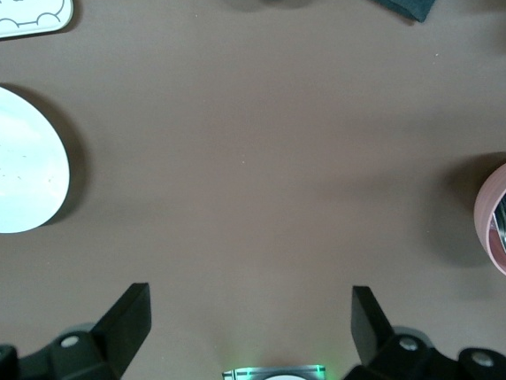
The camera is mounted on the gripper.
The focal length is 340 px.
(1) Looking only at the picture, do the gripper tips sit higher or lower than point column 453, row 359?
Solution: Higher.
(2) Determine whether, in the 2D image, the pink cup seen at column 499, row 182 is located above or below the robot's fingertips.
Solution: Above.
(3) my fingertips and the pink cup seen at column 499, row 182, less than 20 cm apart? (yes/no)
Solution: No.
